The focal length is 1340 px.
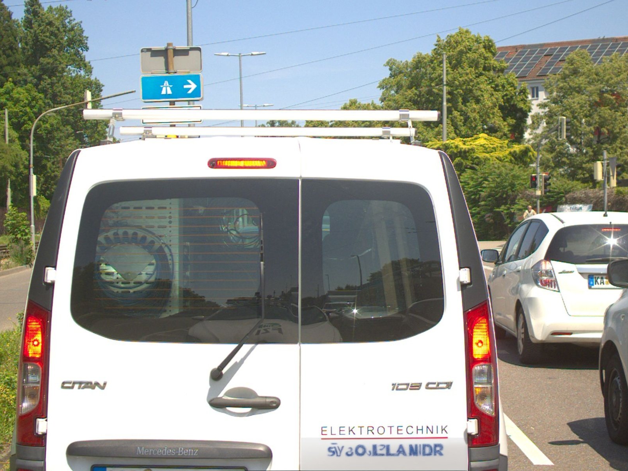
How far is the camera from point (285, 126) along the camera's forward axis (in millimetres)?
4673

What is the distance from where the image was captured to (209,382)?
444cm

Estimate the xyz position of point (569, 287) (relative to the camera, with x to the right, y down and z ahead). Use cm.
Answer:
(244, 49, 1282)

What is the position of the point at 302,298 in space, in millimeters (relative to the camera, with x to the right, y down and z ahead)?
(-38, 205, 4379)

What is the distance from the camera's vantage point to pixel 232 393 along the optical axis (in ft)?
14.5

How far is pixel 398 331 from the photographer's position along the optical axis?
15.6 feet

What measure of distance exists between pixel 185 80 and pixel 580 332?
14885 millimetres

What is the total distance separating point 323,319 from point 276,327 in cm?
17

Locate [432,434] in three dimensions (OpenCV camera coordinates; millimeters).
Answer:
(391, 654, 4451)

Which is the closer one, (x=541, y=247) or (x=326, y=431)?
(x=326, y=431)

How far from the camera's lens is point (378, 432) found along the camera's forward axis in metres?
4.42

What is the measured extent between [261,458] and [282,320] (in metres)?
0.46

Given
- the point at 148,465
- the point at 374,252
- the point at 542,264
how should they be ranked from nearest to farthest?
the point at 148,465 < the point at 374,252 < the point at 542,264

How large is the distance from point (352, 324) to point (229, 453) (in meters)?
0.59

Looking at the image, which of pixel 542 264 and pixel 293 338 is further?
pixel 542 264

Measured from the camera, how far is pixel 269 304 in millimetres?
4411

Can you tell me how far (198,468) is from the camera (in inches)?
173

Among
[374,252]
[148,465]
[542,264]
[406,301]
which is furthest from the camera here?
[542,264]

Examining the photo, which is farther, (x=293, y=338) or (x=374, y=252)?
(x=374, y=252)

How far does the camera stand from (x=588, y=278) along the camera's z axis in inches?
503

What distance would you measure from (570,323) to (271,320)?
881 centimetres

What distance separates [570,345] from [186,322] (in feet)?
28.8

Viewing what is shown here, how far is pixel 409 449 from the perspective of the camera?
14.5 feet
